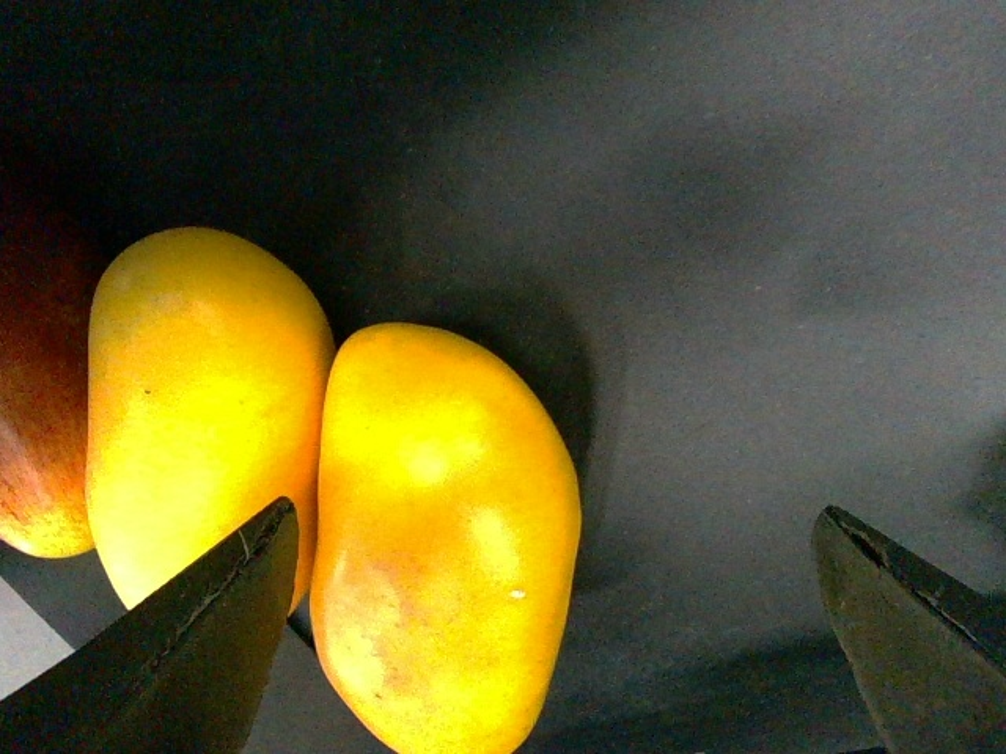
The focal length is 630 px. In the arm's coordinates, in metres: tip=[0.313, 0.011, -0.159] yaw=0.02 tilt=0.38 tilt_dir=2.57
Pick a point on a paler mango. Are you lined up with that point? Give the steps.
Paler mango: pixel (203, 409)
Going straight down, the gripper lands at: (613, 404)
Offset right in the image ≈ -0.073 m
Offset up in the image ≈ 0.008 m
Image right, in the arm's axes = (cos(yaw), sin(yaw)) = (cos(0.02), sin(0.02)) = (1.000, 0.020)
Image up, in the arm's axes = (-sin(yaw), cos(yaw)) = (-0.020, 1.000)
Move = offset right × image right + offset up × image up = -0.073 × (1.000, 0.020) + 0.008 × (-0.020, 1.000) = (-0.073, 0.007) m
New position = tip + move = (0.313, 0.011) + (-0.073, 0.007) = (0.240, 0.018) m
Length of the move = √((-0.073)² + 0.007²) = 0.073 m
Lined up (within 0.02 m)? 0.073 ≥ 0.02, so no
